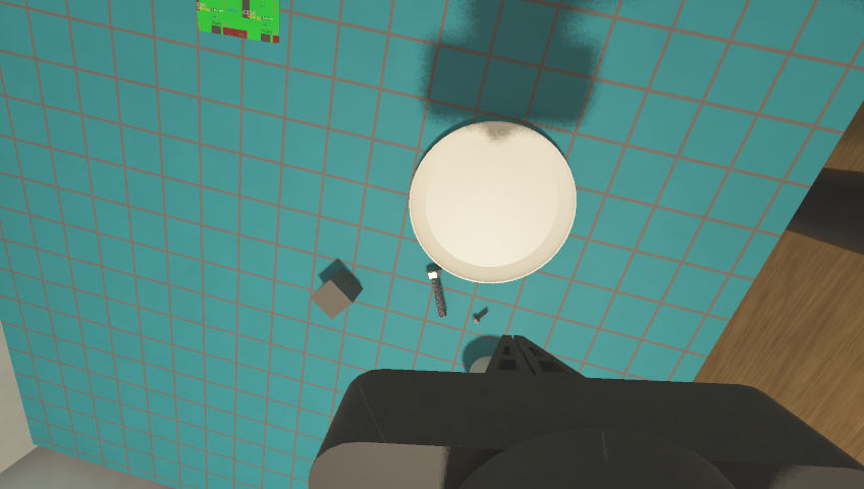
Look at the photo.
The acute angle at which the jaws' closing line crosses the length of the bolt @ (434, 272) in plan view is 78 degrees.
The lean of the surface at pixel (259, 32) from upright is 90 degrees.
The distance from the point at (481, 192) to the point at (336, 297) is 19.6 centimeters.
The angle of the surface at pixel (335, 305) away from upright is 90 degrees.
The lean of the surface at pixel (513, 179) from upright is 90 degrees.
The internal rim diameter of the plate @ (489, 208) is 16.5 centimeters.
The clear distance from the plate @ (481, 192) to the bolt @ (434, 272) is 0.6 centimeters.
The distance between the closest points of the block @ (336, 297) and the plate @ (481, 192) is 9.7 centimeters.
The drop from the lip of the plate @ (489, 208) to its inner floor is 1.0 centimeters.
